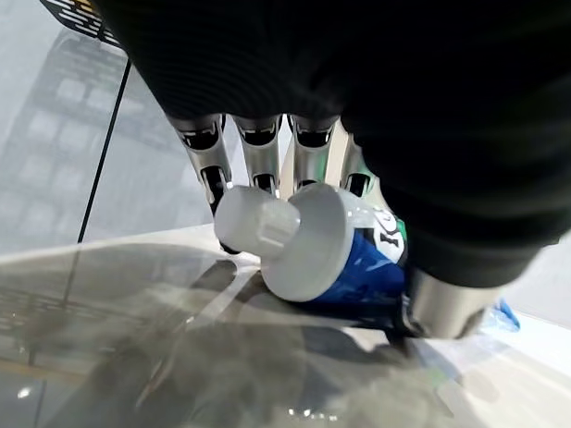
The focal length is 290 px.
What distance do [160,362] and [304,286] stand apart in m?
0.06

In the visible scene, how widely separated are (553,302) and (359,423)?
2.315 feet

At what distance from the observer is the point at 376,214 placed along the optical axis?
120 mm

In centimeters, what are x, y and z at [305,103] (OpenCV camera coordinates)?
(0.5, -2.7, 7.2)

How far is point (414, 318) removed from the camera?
0.304 ft

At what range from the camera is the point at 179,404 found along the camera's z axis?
6.4cm

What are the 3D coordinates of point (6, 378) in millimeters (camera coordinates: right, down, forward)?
(-63, 37, 62)

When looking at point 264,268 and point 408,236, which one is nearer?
point 408,236

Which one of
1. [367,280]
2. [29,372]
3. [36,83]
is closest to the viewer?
[29,372]

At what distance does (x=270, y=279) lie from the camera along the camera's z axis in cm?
11.8

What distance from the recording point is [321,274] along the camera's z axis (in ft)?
0.35

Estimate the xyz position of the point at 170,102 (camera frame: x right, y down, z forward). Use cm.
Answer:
(-3.0, -2.9, 7.8)

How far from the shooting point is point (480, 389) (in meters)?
0.09

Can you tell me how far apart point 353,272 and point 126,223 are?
17.56 inches

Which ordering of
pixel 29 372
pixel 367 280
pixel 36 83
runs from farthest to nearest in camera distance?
pixel 36 83 → pixel 367 280 → pixel 29 372

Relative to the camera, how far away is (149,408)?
6.3 cm

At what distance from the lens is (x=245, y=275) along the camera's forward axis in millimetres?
152

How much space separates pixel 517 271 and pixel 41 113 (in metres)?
0.59

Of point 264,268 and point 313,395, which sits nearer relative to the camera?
point 313,395

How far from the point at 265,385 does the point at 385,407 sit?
0.03 metres

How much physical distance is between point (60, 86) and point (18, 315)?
0.51 m

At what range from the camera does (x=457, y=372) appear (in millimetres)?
100
